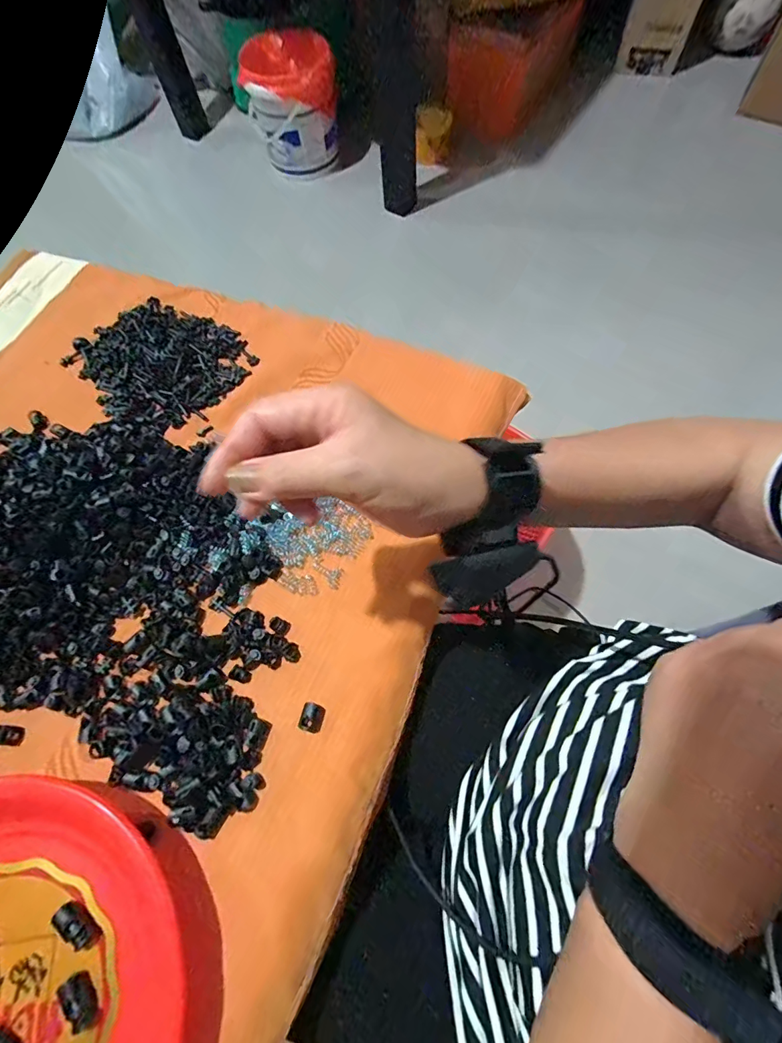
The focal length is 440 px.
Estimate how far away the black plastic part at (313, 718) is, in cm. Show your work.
Edge pixels: (316, 703), (306, 732)
True size ≈ 2.4 cm
Size in pixels = √((316 - 306)² + (732 - 703)²) = 31 px
Depth = focal length × true size / size in pixels = 440 × 2.4 / 31 = 34.1 cm
